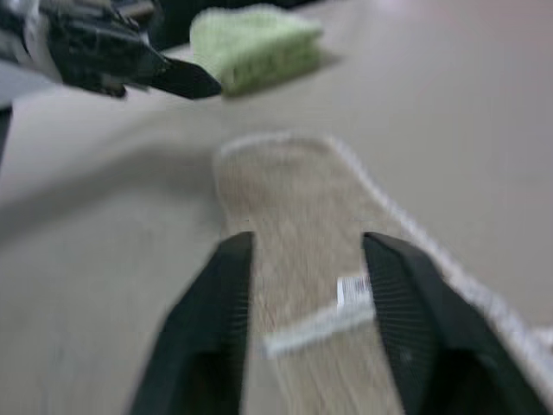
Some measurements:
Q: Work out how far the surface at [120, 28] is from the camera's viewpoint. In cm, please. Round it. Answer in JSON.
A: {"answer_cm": 23}
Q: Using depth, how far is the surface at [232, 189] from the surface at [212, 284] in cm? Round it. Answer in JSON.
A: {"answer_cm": 21}
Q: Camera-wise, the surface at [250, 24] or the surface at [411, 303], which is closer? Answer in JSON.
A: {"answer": "surface at [411, 303]"}
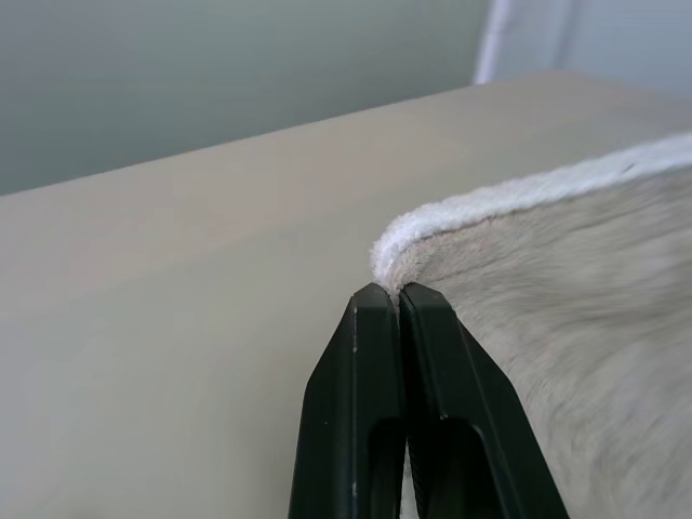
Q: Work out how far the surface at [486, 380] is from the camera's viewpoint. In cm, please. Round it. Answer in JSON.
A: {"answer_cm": 7}
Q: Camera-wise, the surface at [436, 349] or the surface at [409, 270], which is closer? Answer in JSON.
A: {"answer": "surface at [436, 349]"}
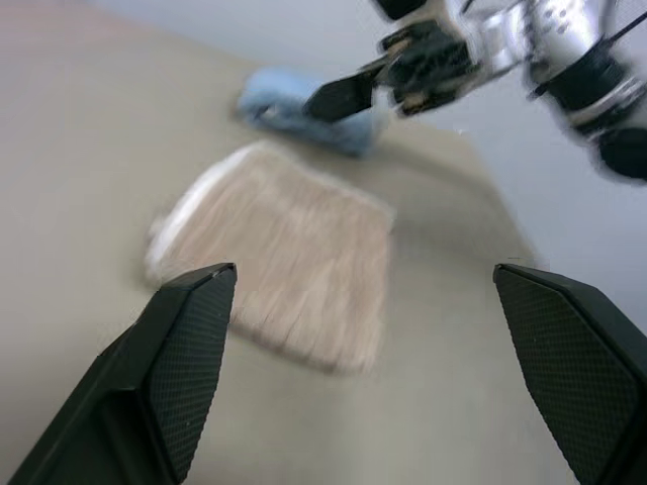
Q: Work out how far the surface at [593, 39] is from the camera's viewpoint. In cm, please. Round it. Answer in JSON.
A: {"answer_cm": 30}
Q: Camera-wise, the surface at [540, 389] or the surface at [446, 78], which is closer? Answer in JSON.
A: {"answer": "surface at [540, 389]"}
